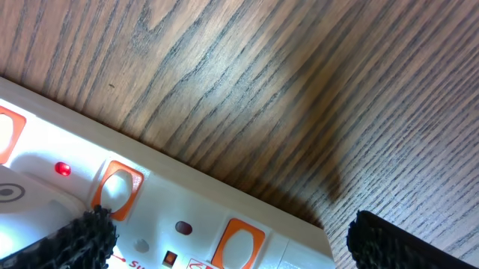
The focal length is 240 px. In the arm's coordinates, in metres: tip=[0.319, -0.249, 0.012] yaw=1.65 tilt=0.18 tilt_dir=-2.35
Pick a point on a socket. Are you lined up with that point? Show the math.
Socket: pixel (165, 202)
Going straight down, the gripper lands at: (237, 218)
Offset right in the picture ≈ -0.029 m
Offset up in the picture ≈ 0.006 m
Picture right, in the arm's axes = (cos(yaw), sin(yaw)) = (cos(1.65), sin(1.65)) = (-0.079, 0.997)
Picture up, in the arm's axes = (-sin(yaw), cos(yaw)) = (-0.997, -0.079)
Move = offset right × picture right + offset up × picture up = -0.029 × (-0.079, 0.997) + 0.006 × (-0.997, -0.079) = (-0.004, -0.029) m
Goal = tip + move = (0.319, -0.249) + (-0.004, -0.029) = (0.315, -0.278) m
Distance to move = √((-0.004)² + (-0.029)²) = 0.029 m
Lined up (within 0.02 m)? 0.029 ≥ 0.02, so no
